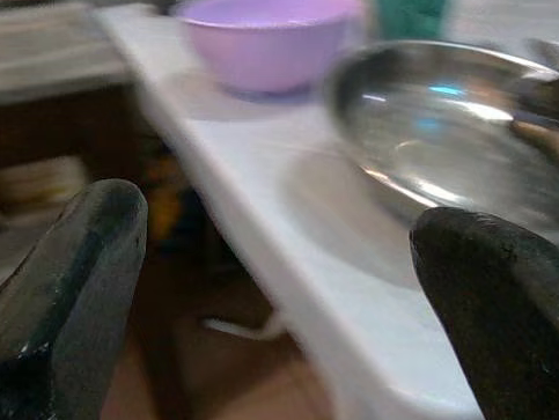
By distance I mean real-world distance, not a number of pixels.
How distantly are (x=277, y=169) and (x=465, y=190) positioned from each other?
101mm

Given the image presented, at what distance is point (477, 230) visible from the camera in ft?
0.279

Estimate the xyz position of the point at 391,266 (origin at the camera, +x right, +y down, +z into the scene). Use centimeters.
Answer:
(4.7, 2.4, 20.4)

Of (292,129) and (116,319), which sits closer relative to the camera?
(116,319)

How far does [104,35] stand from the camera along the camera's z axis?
538mm

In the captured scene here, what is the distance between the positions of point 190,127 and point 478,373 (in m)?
0.282

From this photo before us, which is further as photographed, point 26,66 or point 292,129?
point 26,66

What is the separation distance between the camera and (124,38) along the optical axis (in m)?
0.540

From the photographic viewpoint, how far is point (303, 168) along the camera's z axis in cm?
27.4

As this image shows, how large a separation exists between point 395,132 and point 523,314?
8.58 inches

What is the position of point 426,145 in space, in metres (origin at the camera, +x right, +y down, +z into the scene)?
(0.084, -0.037, 0.272)

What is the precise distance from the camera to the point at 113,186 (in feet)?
0.295

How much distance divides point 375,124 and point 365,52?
4.4 centimetres

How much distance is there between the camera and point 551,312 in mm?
65

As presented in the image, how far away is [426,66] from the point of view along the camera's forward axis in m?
0.292

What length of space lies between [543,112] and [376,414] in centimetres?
19.7

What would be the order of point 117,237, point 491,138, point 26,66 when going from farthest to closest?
point 26,66
point 491,138
point 117,237

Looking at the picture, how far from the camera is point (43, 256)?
0.067 m

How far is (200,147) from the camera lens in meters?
0.313

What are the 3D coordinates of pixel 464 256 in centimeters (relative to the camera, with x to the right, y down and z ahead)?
(3.3, 0.8, 8.5)

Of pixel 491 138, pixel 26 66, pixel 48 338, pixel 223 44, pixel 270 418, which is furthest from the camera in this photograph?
pixel 270 418

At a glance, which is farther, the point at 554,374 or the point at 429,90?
the point at 429,90

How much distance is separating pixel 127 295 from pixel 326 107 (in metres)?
0.181
